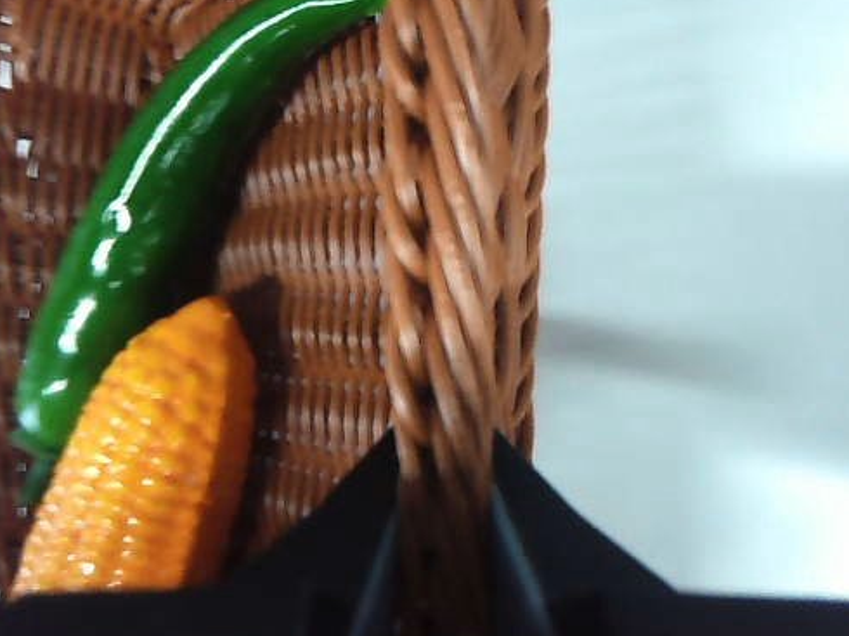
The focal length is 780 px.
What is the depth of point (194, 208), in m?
0.21
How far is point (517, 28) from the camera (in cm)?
12.0
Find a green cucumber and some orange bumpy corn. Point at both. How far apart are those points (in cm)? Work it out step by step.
Green cucumber: pixel (170, 224), depth ≈ 20.6 cm
Orange bumpy corn: pixel (142, 468), depth ≈ 17.7 cm
Offset in the image plane ≈ 5.8 cm
Depth offset = 20.6 - 17.7 = 2.9 cm
Total distance = sqrt(offset in the image plane^2 + depth offset^2) = sqrt(5.8^2 + 2.9^2) = 6.5 cm
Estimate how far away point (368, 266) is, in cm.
19.1
